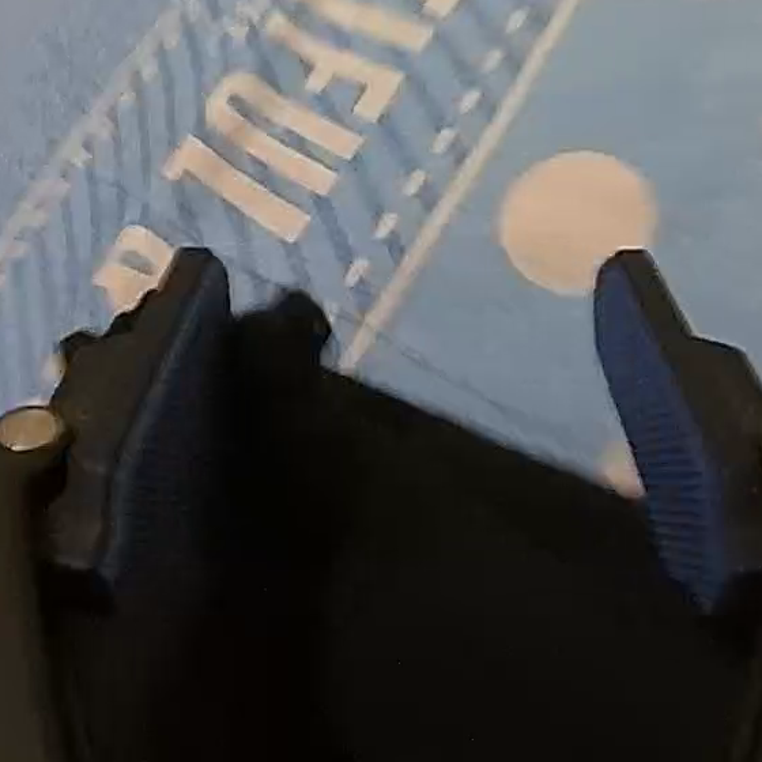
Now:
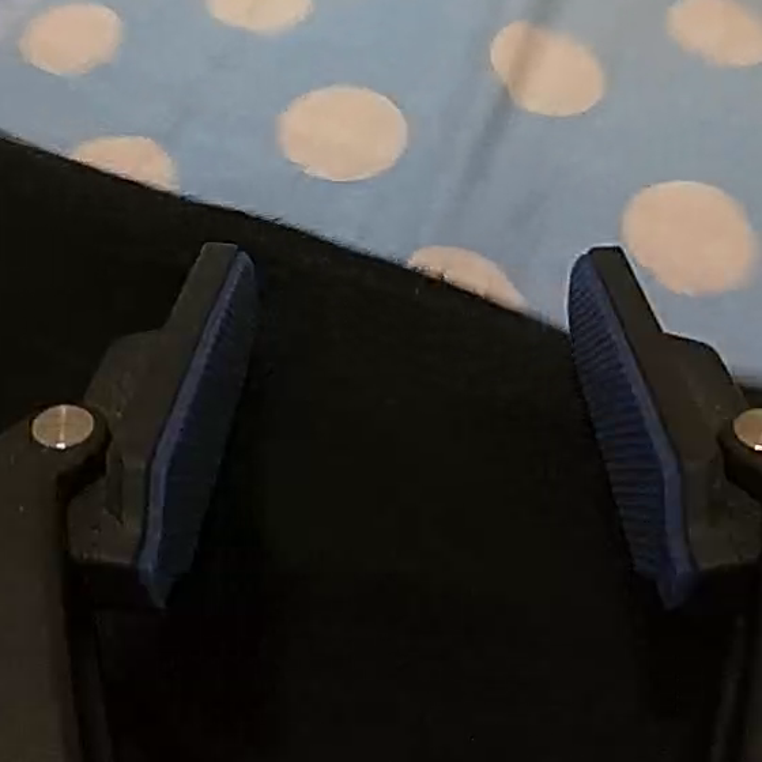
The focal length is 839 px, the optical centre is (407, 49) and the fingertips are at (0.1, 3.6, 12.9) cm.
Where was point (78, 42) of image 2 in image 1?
[595, 222]
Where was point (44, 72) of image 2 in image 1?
[542, 291]
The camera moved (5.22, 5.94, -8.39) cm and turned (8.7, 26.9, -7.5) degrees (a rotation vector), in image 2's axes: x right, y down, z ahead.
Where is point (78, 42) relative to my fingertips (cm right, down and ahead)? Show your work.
In image 1: (595, 222)
Lens distortion: large, but it mostly cancels out here
Without the rotation = (595, 222) rotated by (-8.7, -26.9, 7.5) degrees = (158, 363)
Shift in y = 363 − 42 = 321 px
Pixels from centre = 363 − 49 = 314 px
Depth = (focal length × move down − pixels from centre × move ahead) / shift = (839 × 5.94 − 314 × (-8.39)) / 321 = (4983.66 − (-2634.46)) / 321 = 7618.12 / 321 = 23.7 cm
Right of the camera ≈ -9.8 cm
Down from the camera ≈ -0.2 cm
From the fingertips = (right, down, depth) − fingertips = (-9.8, -0.2, 23.7) − (0.1, 3.6, 12.9) = (-9.9, -3.8, 10.8) cm
Between the fingers? no
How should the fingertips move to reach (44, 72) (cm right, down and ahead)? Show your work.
In image 1: (542, 291)
Lens distortion: large, but it mostly cancels out here
Without the rotation = (542, 291) rotated by (-8.7, -26.9, 7.5) degrees = (88, 444)
Shift in y = 444 − 72 = 372 px
Pixels from centre = 444 − 49 = 395 px
Depth = (focal length × move down − pixels from centre × move ahead) / shift = (839 × 5.94 − 395 × (-8.39)) / 372 = (4983.66 − (-3314.05)) / 372 = 8297.71 / 372 = 22.3 cm
Right of the camera ≈ -10.4 cm
Down from the camera ≈ 0.7 cm
From the fingertips = (right, down, depth) − fingertips = (-10.4, 0.7, 22.3) − (0.1, 3.6, 12.9) = (-10.5, -2.9, 9.4) cm
Between the fingers? no
